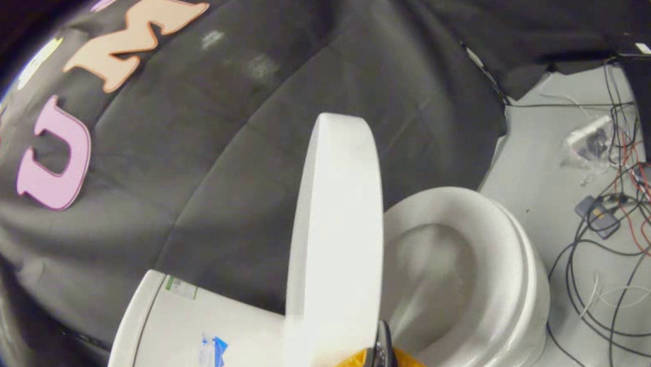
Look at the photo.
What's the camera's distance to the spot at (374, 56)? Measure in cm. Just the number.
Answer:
75.1
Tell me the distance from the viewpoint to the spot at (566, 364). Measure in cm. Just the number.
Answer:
25.8
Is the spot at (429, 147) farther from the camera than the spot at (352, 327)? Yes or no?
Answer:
yes
